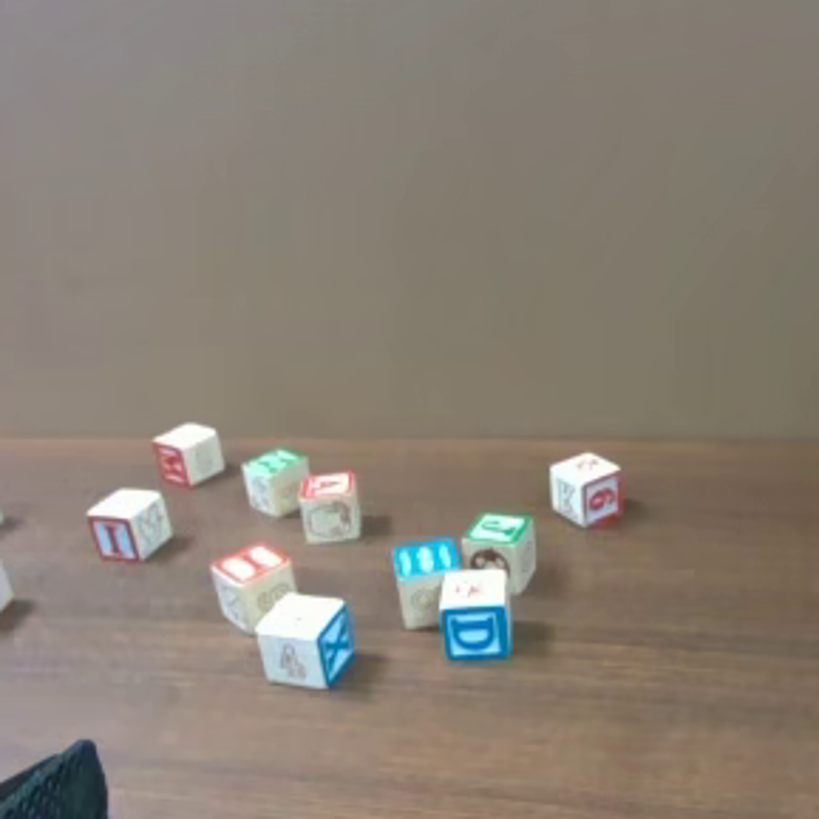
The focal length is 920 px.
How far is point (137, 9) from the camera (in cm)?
56.3
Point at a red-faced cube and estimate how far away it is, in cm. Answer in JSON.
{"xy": [588, 477], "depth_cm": 51.2}
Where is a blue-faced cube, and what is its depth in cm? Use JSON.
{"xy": [304, 633], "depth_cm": 39.6}
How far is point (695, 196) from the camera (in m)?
0.563
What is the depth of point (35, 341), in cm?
68.0
